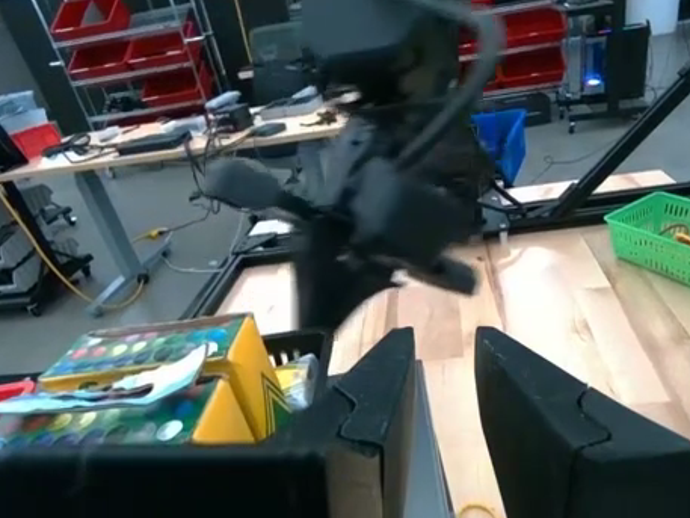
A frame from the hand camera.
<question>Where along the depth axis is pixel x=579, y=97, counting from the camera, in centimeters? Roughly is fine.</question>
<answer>346</answer>
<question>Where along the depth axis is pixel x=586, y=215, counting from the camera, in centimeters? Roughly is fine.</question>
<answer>69</answer>
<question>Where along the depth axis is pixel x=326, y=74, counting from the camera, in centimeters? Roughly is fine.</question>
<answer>25</answer>
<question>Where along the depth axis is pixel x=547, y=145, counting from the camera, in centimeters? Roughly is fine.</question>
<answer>329</answer>
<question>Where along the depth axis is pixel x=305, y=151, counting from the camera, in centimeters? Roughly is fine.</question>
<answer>228</answer>
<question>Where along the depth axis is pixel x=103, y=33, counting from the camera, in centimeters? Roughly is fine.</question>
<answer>424</answer>
